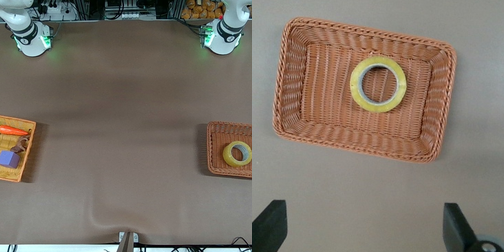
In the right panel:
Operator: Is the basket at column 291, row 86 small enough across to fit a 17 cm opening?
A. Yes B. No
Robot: B. No
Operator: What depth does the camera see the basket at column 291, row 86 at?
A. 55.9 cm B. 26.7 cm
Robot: A. 55.9 cm
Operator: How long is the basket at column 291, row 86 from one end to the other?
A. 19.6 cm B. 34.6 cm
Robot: B. 34.6 cm
